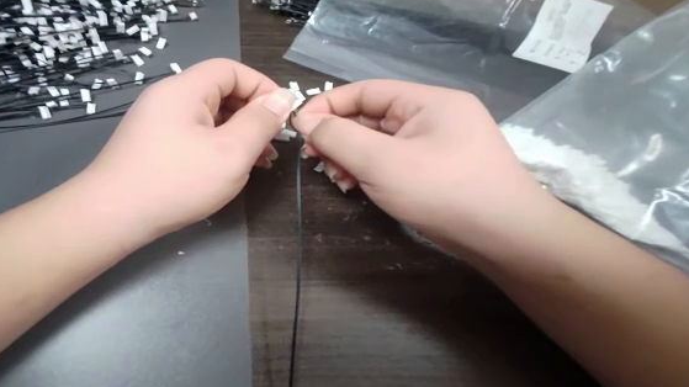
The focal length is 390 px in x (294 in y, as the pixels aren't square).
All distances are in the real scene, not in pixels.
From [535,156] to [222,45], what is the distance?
0.821 feet

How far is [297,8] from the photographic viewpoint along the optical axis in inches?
13.16

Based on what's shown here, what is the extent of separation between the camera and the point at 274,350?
0.664ft

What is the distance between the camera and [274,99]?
0.200 m

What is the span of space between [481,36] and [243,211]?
253 millimetres

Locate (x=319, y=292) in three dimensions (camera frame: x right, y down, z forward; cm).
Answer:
(-1.6, 7.3, 22.5)

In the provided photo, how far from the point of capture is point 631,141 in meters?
0.337

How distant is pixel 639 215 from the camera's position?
31.1 centimetres

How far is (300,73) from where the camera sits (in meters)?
0.308

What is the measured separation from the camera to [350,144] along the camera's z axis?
185 mm

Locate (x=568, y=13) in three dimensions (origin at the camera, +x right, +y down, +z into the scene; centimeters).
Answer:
(15.6, -17.5, 34.0)

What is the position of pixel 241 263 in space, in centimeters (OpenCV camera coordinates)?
(-5.9, 5.3, 21.8)

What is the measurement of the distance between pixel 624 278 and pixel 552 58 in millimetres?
232

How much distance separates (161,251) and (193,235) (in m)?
0.022

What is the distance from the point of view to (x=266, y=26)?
32.3 centimetres

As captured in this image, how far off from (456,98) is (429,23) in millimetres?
175

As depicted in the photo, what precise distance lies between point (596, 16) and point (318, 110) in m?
0.259

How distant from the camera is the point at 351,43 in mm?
324
